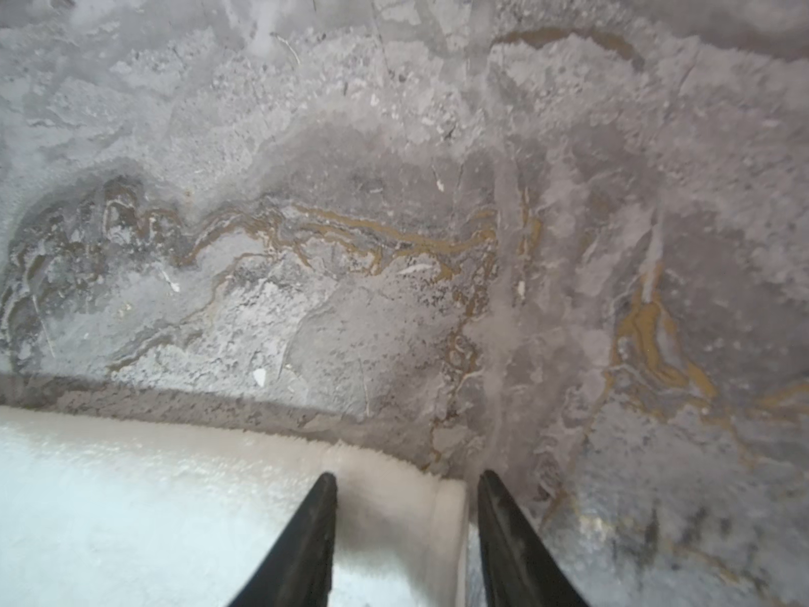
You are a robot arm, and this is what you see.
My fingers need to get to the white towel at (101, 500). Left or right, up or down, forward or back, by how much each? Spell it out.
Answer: eleven centimetres left, three centimetres down, two centimetres forward
